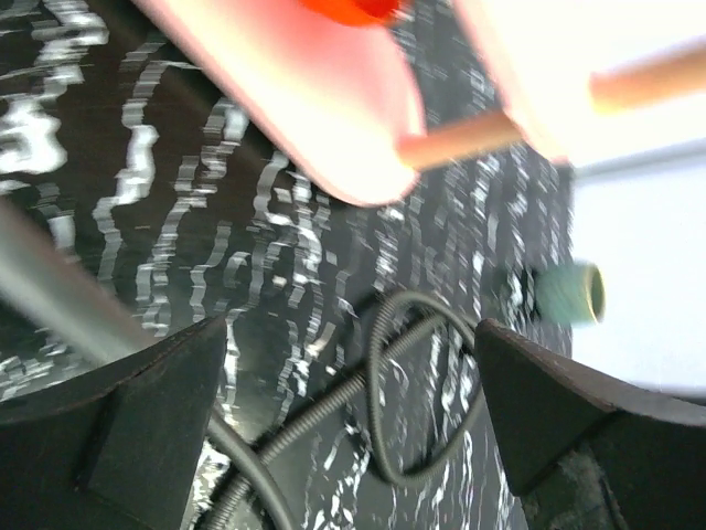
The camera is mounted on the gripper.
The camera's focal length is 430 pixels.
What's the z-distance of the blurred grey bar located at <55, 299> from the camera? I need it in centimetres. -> Approximately 22.4 centimetres.
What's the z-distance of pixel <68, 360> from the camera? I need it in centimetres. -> Approximately 22.7 centimetres.
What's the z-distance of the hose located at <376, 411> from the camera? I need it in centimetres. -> Approximately 36.8 centimetres.
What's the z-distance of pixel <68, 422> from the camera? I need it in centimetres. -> Approximately 6.9 centimetres.
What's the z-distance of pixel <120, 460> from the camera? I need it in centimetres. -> Approximately 8.5 centimetres.
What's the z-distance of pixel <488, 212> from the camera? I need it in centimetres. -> Approximately 59.9 centimetres.
